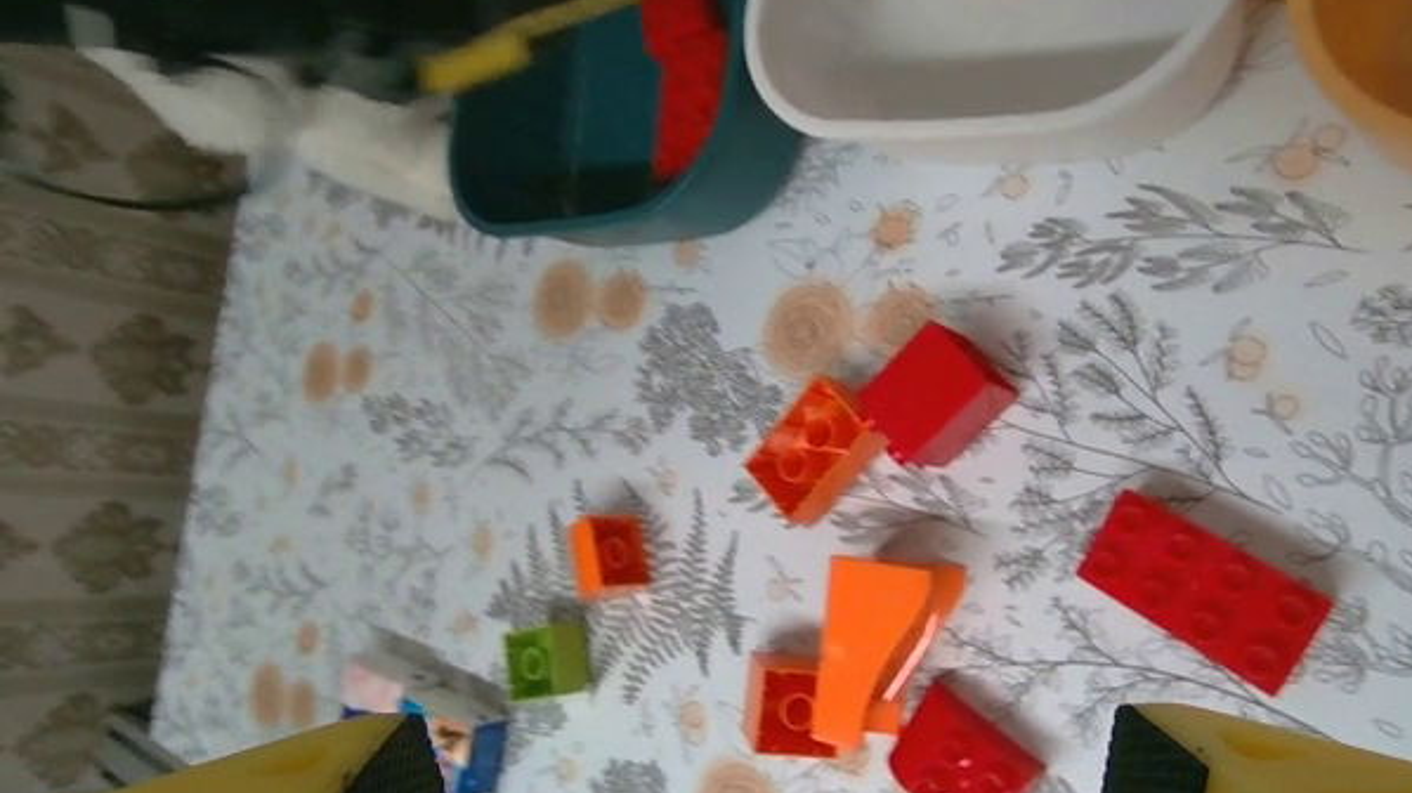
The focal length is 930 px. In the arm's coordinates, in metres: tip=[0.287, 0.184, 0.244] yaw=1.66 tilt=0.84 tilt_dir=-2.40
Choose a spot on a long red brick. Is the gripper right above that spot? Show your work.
Long red brick: pixel (1205, 586)
Spot straight below the gripper: (1179, 636)
Error right in the image ≈ 0.008 m
Error up in the image ≈ 0.014 m
Image right, in the arm's axes = (cos(yaw), sin(yaw)) = (cos(1.66), sin(1.66)) = (-0.089, 0.996)
Image up, in the arm's axes = (-sin(yaw), cos(yaw)) = (-0.996, -0.089)
Move = error right · image right + error up · image up = 0.008 · (-0.089, 0.996) + 0.014 · (-0.996, -0.089) = (-0.015, 0.007) m
New position = tip + move = (0.287, 0.184) + (-0.015, 0.007) = (0.272, 0.191) m
Length of the move = √((-0.015)² + 0.007²) = 0.017 m
Lined up (within 0.02 m)? 0.017 < 0.02, so yes
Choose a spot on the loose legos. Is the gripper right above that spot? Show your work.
Loose legos: pixel (879, 640)
Spot straight below the gripper: (1179, 636)
Error right in the image ≈ -0.092 m
Error up in the image ≈ -0.002 m
Image right, in the arm's axes = (cos(yaw), sin(yaw)) = (cos(1.66), sin(1.66)) = (-0.089, 0.996)
Image up, in the arm's axes = (-sin(yaw), cos(yaw)) = (-0.996, -0.089)
Move = error right · image right + error up · image up = -0.092 · (-0.089, 0.996) + (-0.002) · (-0.996, -0.089) = (0.010, -0.091) m
New position = tip + move = (0.287, 0.184) + (0.010, -0.091) = (0.297, 0.093) m
Length of the move = √(0.010² + (-0.091)²) = 0.092 m
Lined up (within 0.02 m)? 0.092 ≥ 0.02, so no
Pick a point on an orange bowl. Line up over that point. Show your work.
Orange bowl: pixel (1406, 48)
Spot straight below the gripper: (1179, 636)
Error right in the image ≈ 0.076 m
Error up in the image ≈ 0.167 m
Image right, in the arm's axes = (cos(yaw), sin(yaw)) = (cos(1.66), sin(1.66)) = (-0.089, 0.996)
Image up, in the arm's axes = (-sin(yaw), cos(yaw)) = (-0.996, -0.089)
Move = error right · image right + error up · image up = 0.076 · (-0.089, 0.996) + 0.167 · (-0.996, -0.089) = (-0.173, 0.061) m
New position = tip + move = (0.287, 0.184) + (-0.173, 0.061) = (0.114, 0.245) m
Length of the move = √((-0.173)² + 0.061²) = 0.183 m
Already lined up (within 0.02 m)? 0.183 ≥ 0.02, so no
